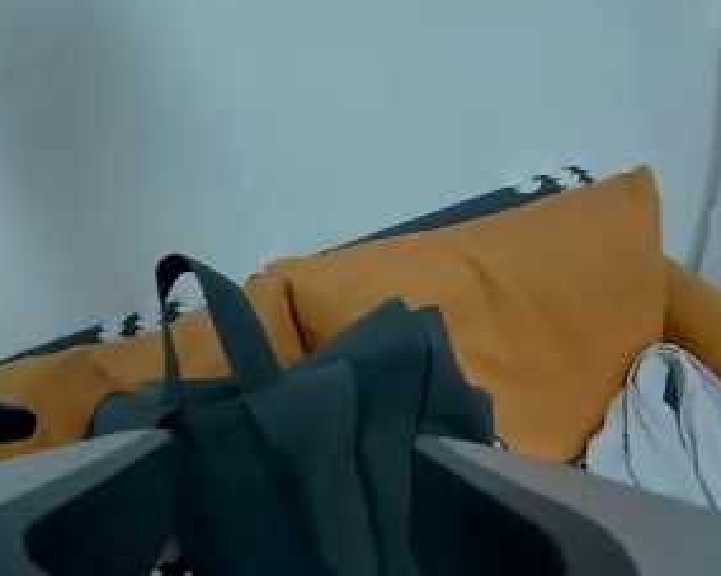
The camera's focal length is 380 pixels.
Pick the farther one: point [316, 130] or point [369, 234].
Point [369, 234].
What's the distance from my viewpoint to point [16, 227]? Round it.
40 cm.
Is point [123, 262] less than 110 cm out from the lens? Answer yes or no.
Yes.
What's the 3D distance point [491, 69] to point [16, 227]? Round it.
70 cm.
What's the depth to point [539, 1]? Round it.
45 cm.
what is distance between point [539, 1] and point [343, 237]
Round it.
44 cm.
